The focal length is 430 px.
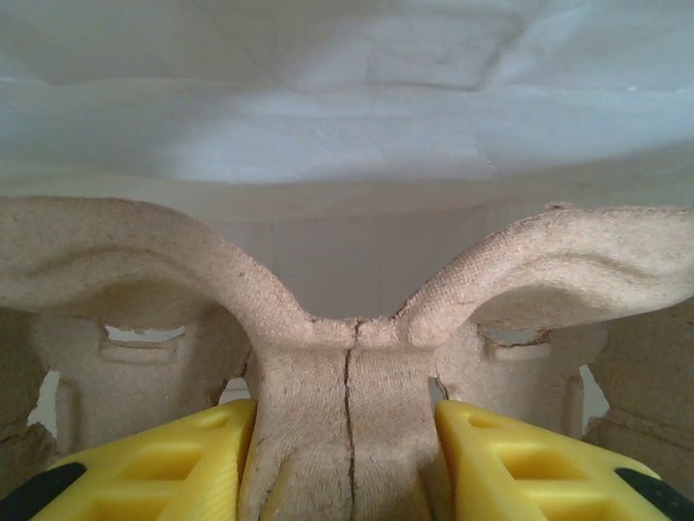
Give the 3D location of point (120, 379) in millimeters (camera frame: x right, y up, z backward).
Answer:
(-50, -27, -96)

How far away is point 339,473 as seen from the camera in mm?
65

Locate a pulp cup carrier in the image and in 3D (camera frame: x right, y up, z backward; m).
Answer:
(347, 369), at (0.001, -0.018, -0.070)

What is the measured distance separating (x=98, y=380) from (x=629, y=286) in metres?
0.110

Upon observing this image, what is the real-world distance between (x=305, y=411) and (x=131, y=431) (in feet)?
0.172

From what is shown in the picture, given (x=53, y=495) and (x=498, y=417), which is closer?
(x=53, y=495)

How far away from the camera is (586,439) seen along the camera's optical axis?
11.7 centimetres

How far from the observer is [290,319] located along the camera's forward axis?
0.067 meters

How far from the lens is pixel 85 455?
0.066m

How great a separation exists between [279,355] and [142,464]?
28 mm

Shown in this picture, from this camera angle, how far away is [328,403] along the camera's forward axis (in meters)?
0.069

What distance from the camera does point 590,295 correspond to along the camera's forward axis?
7.4cm

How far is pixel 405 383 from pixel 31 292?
67 millimetres

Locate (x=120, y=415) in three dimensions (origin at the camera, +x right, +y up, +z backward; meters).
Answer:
(-0.050, -0.035, -0.096)

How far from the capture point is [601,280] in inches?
2.84

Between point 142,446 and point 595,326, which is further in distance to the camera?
point 595,326

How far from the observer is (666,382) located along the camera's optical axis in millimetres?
105

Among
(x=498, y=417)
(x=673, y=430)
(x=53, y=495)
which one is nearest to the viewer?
(x=53, y=495)
